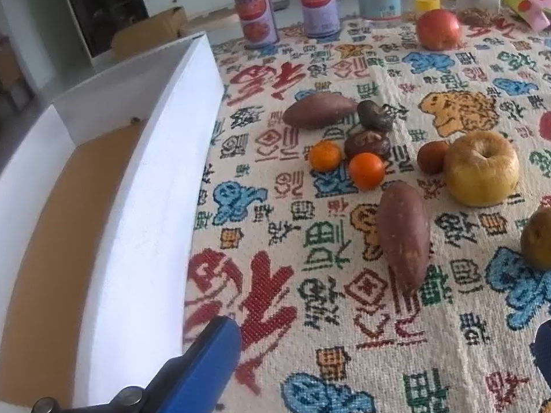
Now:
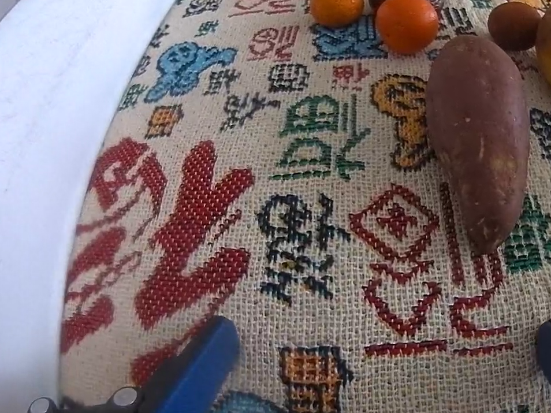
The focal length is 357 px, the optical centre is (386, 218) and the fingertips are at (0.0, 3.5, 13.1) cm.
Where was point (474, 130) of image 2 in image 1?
[396, 240]
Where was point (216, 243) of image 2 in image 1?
[278, 305]
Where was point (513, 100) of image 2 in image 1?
[416, 222]
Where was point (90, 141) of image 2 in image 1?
[183, 250]
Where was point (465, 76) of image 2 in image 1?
[391, 214]
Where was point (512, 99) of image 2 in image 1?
[415, 222]
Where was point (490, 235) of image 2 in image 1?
[409, 289]
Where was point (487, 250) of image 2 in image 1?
[411, 296]
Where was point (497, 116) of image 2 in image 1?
[407, 232]
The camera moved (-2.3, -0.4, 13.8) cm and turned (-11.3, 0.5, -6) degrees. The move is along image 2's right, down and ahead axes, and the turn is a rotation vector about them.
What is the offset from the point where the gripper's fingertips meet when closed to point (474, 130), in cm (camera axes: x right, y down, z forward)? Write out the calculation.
In image 1: (396, 240)
Lens distortion: small
Corrected for the turn = (396, 240) rotated by (11.3, -0.5, 6) degrees = (394, 170)
Shift in x = 394 − 474 = -80 px
Pixels from centre = 394 − 386 = 8 px
Depth = (focal length × move right − pixels from centre × move ahead) ÷ shift = (357 × (-2.3) − 8 × 13.8) ÷ (-80) = (-821.1 − 110.4) ÷ (-80) = -931.5 ÷ (-80) = 11.6 cm
Right of the camera ≈ 3.0 cm
Down from the camera ≈ -3.0 cm
From the fingertips = (right, down, depth) − fingertips = (3.0, -3.0, 11.6) − (0.0, 3.5, 13.1) = (3.0, -6.5, -1.5) cm
Between the fingers? no
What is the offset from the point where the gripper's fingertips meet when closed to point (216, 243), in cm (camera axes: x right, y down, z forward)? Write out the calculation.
In image 1: (278, 305)
Lens distortion: large, but it mostly cancels out here
Corrected for the turn = (278, 305) rotated by (11.3, -0.5, 6) degrees = (273, 222)
Shift in x = 273 − 216 = 57 px
Pixels from centre = 273 − 386 = -113 px
Depth = (focal length × move right − pixels from centre × move ahead) ÷ shift = (357 × (-2.3) − (-113) × 13.8) ÷ 57 = (-821.1 − (-1559.4)) ÷ 57 = 738.3 ÷ 57 = 13.0 cm
Right of the camera ≈ -6.7 cm
Down from the camera ≈ 1.0 cm
From the fingertips = (right, down, depth) − fingertips = (-6.7, 1.0, 13.0) − (0.0, 3.5, 13.1) = (-6.7, -2.5, -0.1) cm
Between the fingers? no
